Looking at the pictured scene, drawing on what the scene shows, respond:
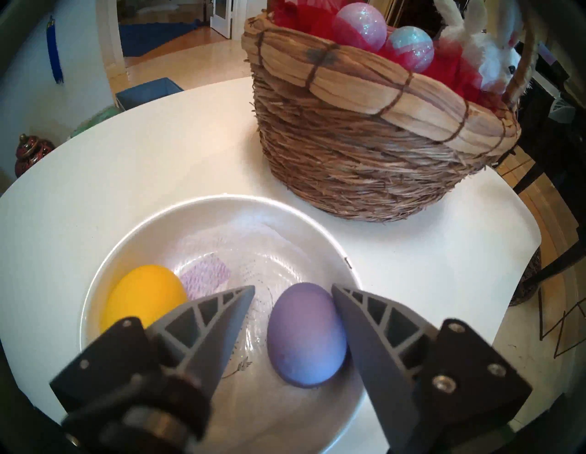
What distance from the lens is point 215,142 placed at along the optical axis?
233 mm

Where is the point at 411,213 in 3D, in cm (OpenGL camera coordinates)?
(10.5, 1.1, -19.2)

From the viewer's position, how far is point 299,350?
100 mm

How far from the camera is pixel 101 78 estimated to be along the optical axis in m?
0.842

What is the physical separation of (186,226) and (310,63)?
0.111 meters

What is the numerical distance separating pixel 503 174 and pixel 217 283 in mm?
2790

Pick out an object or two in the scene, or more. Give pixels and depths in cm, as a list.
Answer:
- white bowl [95, 285]: 9.2 cm

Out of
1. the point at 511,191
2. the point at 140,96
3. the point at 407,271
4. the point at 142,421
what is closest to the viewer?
the point at 142,421

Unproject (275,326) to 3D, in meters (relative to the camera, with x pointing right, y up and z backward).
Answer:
(-0.008, -0.051, -0.110)

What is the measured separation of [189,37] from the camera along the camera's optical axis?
2511mm

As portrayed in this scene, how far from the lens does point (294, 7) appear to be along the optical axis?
0.512 ft

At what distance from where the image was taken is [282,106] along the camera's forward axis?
0.458ft

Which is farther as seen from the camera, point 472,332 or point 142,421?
point 472,332

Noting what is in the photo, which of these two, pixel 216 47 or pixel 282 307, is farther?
pixel 216 47

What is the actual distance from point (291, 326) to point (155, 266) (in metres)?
0.078

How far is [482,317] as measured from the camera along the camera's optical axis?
0.569 feet

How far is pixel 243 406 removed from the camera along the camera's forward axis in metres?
0.107

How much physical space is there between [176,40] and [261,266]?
144.88 inches
